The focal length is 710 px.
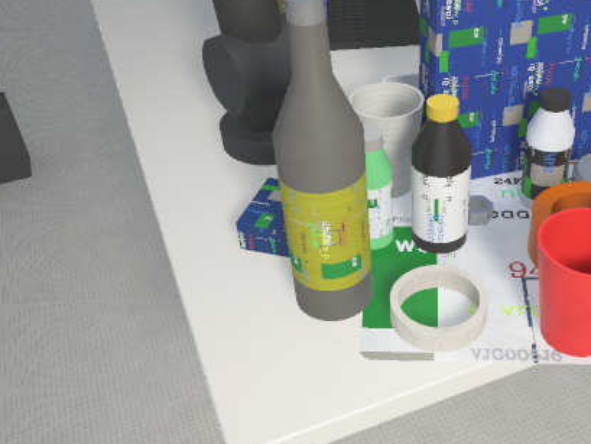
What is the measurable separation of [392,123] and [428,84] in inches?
2.67

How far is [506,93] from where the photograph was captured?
76.6 centimetres

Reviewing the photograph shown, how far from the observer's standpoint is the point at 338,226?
60.7cm

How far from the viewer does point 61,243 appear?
7.593 ft

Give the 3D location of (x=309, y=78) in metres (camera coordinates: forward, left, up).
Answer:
(0.545, -0.011, 0.109)

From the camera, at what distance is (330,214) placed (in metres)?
0.598

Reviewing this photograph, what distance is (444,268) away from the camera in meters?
0.682

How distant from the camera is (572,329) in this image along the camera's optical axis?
0.584m

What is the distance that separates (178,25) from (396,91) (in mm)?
601

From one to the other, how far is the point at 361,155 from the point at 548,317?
0.705 feet

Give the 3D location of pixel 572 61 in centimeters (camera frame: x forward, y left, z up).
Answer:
(75.6, -30.3, 17.6)

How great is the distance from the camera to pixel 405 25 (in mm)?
1164

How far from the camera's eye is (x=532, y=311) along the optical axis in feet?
2.153

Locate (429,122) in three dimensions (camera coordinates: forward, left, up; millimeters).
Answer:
(665, -127, 94)

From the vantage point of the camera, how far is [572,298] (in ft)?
1.835
